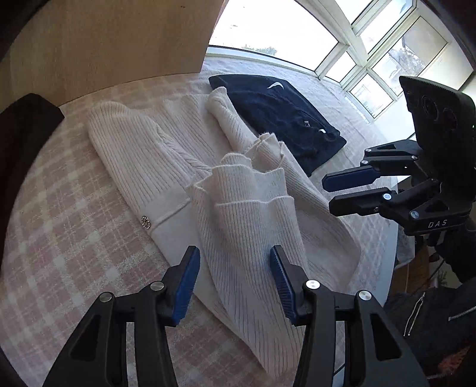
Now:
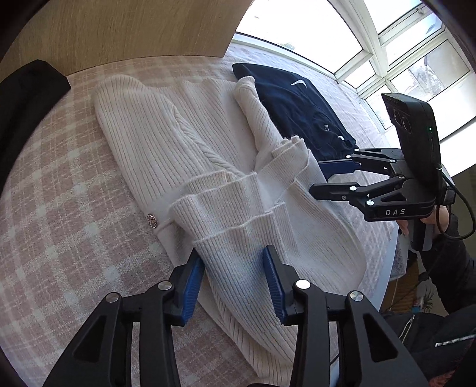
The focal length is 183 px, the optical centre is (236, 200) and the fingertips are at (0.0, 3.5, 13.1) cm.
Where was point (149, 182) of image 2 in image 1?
[141, 190]
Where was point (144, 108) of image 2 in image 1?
[131, 129]
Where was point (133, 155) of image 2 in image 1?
[125, 169]
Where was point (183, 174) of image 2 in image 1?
[168, 180]
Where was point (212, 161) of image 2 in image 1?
[194, 166]
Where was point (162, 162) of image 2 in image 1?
[150, 173]
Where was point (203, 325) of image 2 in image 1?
[199, 316]
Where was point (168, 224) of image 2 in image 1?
[160, 223]
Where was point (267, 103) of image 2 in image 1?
[243, 109]
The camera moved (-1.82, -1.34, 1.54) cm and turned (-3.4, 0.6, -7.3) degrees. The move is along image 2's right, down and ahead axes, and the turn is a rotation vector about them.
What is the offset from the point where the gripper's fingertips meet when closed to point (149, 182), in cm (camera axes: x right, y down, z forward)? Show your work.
Same point in image 1: (141, 190)
Lens distortion: large, but it has little effect on this depth
Without the rotation = (141, 190) rotated by (3.4, -0.6, 7.3) degrees = (141, 167)
Parallax in y = 167 - 182 = -15 px
Pixels from centre = 167 - 200 = -33 px
Depth = (focal length * move down - pixels from centre * move ahead) / parallax = (183 * (-1.34) - (-33) * 1.54) / (-15) = (-245.22 - (-50.82)) / (-15) = -194.4 / (-15) = 13.0 cm
Right of the camera ≈ -6.7 cm
Down from the camera ≈ -1.4 cm
Offset = (right, down, depth) - fingertips = (-6.7, -1.4, 13.0) - (0.0, 3.5, 13.1) = (-6.7, -4.9, -0.1) cm
Between the fingers? no
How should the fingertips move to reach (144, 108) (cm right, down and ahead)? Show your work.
Same point in image 1: (131, 129)
Lens distortion: too large to triangulate
Estimated depth ≈ 14.7 cm
Right of the camera ≈ -9.1 cm
Down from the camera ≈ -9.0 cm
Offset = (right, down, depth) - fingertips = (-9.1, -9.0, 14.7) - (0.0, 3.5, 13.1) = (-9.1, -12.5, 1.6) cm
Between the fingers? no
